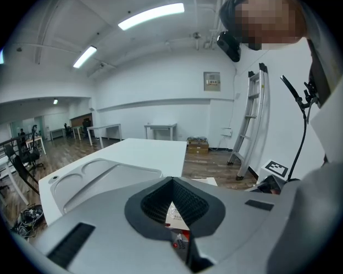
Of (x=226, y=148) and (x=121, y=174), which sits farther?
(x=226, y=148)

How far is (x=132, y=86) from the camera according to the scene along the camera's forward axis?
2.39 meters

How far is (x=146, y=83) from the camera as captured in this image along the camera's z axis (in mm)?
2270

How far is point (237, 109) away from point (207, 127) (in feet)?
3.02

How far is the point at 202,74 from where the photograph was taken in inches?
73.33

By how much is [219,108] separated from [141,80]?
249.8 centimetres

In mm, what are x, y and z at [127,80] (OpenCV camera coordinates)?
(-1512, -1958, 2361)

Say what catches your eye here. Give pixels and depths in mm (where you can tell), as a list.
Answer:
- tray (105, 179): 150 mm
- ladder (250, 124)
- white packet (175, 214)

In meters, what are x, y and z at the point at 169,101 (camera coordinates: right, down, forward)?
(-0.074, -1.065, 2.365)

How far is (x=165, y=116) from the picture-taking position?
2.51 m

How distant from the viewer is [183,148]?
21.75 inches

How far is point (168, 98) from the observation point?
2.26m

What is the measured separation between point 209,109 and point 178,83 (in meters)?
1.15

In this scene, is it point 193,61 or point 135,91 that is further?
point 135,91

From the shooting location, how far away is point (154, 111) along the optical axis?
255.6 cm

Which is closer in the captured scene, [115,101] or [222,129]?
[222,129]

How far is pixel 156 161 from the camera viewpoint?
0.39 m

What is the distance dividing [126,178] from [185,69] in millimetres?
2675
